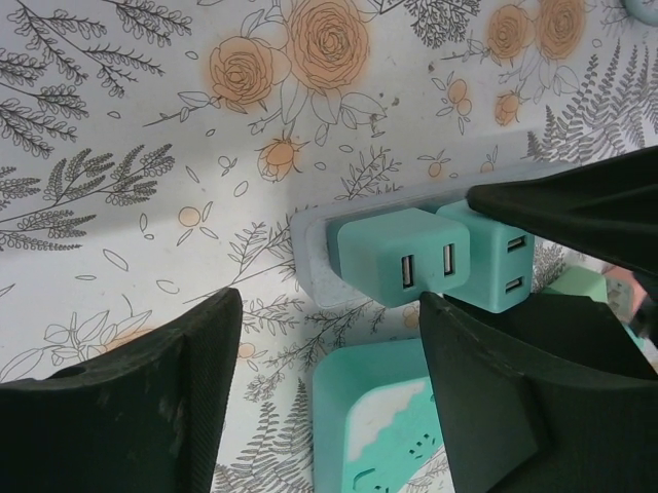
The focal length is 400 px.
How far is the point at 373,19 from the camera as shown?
183mm

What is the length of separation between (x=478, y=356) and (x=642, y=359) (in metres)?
0.121

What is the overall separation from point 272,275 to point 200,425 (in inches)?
4.08

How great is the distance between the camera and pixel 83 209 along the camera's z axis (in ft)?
0.520

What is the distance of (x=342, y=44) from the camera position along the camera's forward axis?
0.180m

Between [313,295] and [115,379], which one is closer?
[115,379]

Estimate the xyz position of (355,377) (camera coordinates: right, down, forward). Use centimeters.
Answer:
(1.4, 6.2, 19.1)

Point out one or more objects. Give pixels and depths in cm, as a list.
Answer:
- strip (313,257): 19.4 cm

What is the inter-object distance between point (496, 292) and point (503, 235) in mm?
23

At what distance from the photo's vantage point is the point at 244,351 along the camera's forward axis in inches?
8.28

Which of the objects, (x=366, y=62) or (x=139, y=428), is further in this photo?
(x=366, y=62)

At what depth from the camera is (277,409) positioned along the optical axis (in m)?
0.232

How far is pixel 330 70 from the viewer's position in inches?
7.17

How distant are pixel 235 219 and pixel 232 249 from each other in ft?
0.048

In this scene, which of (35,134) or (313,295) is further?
(313,295)

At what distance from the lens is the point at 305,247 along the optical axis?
0.194m

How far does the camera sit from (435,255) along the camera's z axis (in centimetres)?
14.6

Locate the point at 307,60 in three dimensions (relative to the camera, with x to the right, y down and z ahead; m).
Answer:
(-0.008, -0.082, 0.176)
